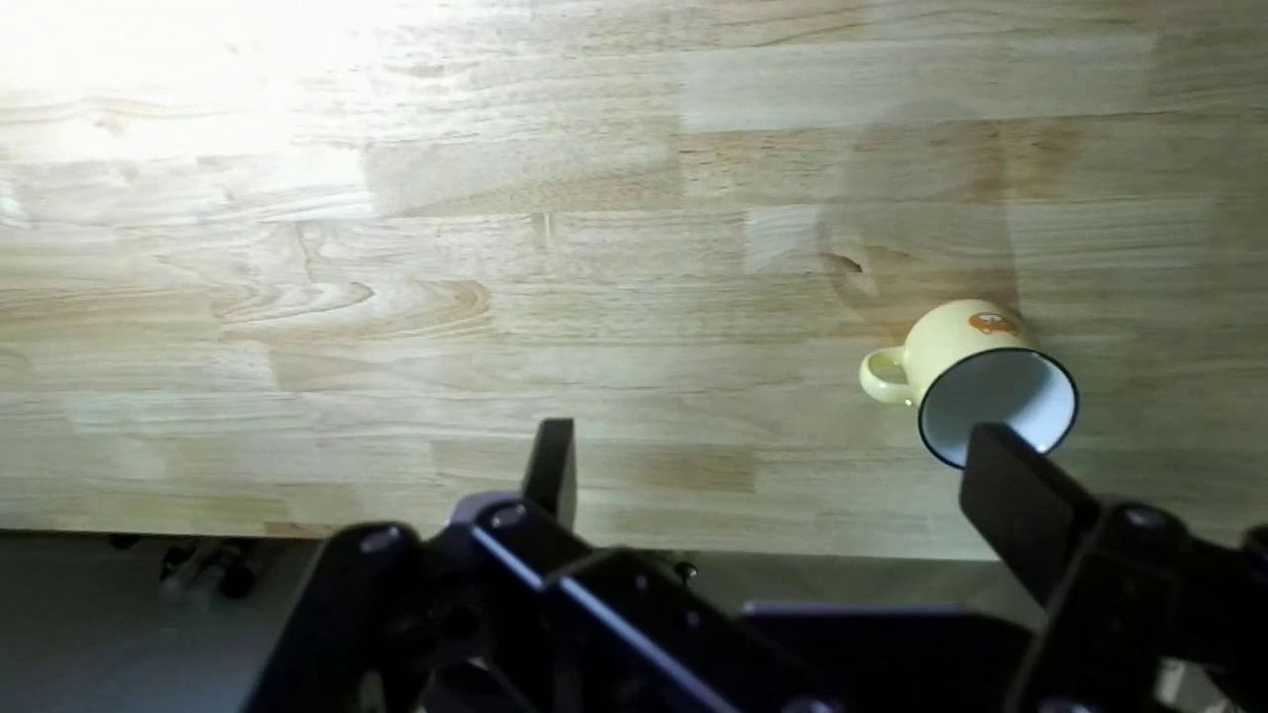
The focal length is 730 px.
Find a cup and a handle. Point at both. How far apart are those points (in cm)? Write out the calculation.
Cup: pixel (1018, 387), depth ≈ 50.8 cm
Handle: pixel (892, 392), depth ≈ 48.4 cm
Gap across the image ≈ 9.7 cm
Depth gap = 50.8 - 48.4 = 2.4 cm
Straight-line distance = sqrt(gap across the image^2 + depth gap^2) = sqrt(9.7^2 + 2.4^2) = 10.0 cm
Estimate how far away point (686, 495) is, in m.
0.636
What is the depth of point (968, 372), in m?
0.531
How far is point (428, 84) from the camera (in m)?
0.487
